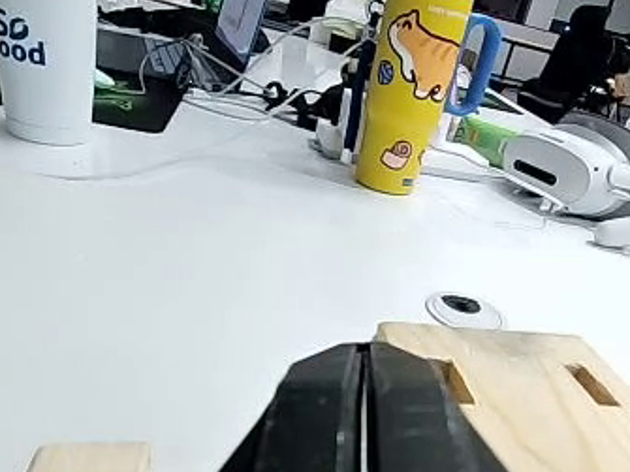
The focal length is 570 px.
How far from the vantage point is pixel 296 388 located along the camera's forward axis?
0.259ft

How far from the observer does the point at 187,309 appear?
332mm

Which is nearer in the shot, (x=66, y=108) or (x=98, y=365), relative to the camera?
(x=98, y=365)

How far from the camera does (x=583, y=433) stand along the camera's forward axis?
0.245 metres

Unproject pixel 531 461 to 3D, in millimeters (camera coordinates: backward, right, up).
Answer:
(-221, 90, -94)

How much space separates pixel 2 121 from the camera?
582 mm

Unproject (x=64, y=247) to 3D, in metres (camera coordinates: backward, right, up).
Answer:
(-0.375, -0.157, -0.009)

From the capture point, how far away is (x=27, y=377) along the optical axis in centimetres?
25.4

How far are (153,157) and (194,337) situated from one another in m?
0.312

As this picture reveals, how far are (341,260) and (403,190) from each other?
0.222m

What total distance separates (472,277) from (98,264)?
27.8cm

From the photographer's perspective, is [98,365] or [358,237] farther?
[358,237]

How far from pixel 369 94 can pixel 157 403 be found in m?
0.444

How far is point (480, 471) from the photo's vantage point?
6.3cm

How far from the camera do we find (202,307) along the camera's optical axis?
1.099 ft

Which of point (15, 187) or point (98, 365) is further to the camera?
point (15, 187)

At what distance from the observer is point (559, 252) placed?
0.555 meters

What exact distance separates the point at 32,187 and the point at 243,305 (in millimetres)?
213

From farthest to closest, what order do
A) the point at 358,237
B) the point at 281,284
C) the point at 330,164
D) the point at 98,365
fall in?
the point at 330,164 > the point at 358,237 > the point at 281,284 > the point at 98,365

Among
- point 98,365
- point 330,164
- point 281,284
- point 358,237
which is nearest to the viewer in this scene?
point 98,365

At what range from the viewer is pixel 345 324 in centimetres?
34.9

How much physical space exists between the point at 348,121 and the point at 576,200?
0.274 metres

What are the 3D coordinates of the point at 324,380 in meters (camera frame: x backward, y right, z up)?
(-0.081, 0.001, -0.021)
